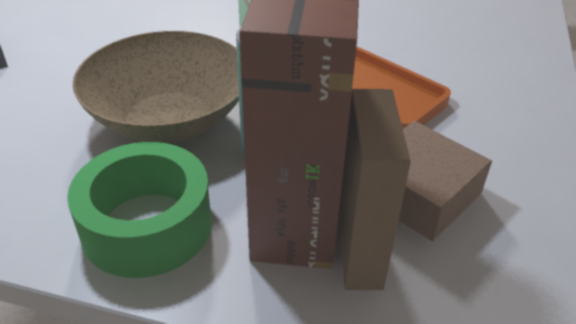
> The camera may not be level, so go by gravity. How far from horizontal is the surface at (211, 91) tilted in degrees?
44 deg
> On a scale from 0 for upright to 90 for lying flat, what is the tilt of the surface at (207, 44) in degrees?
22 deg
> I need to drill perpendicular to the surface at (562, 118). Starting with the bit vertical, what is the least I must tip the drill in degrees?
0 deg
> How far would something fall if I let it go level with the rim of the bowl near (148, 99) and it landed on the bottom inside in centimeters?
5.4 cm
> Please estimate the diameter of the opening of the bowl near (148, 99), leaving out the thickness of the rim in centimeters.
16.6 cm
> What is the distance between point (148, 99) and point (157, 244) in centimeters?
23.9 cm
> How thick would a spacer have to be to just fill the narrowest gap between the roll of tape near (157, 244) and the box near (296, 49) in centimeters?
3.8 cm
